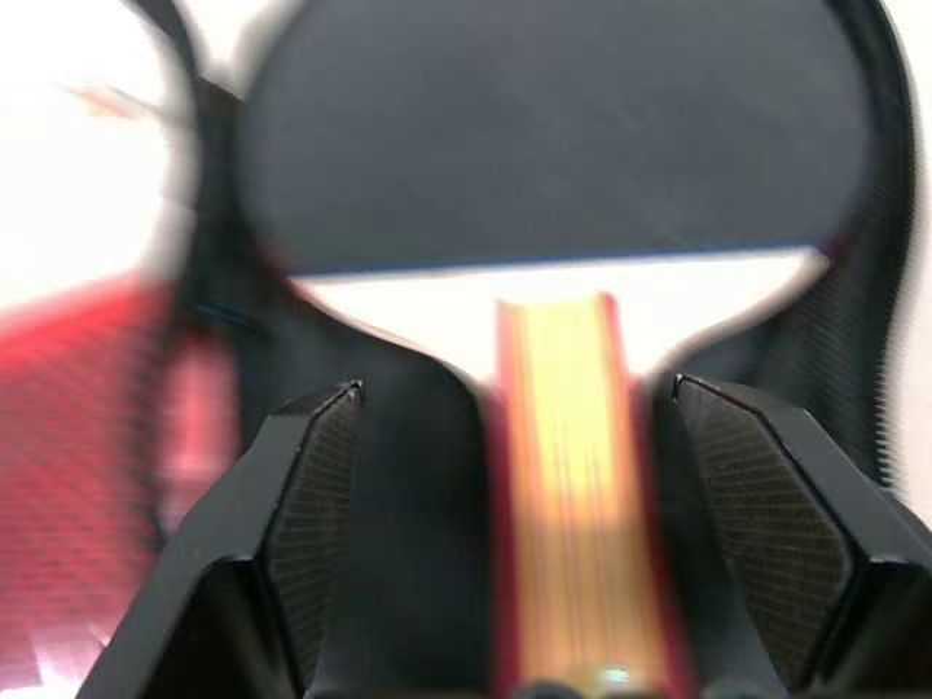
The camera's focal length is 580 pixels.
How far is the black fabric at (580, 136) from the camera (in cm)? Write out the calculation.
True size: about 16.6 cm
Edges: (241, 136), (874, 136)
Size in the image = 874 - 241 = 633 px
Depth = focal length * true size / size in the image = 580 * 16.6 / 633 = 15.2 cm
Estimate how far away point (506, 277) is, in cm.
13.2
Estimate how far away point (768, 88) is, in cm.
14.4
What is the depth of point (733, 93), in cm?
14.5
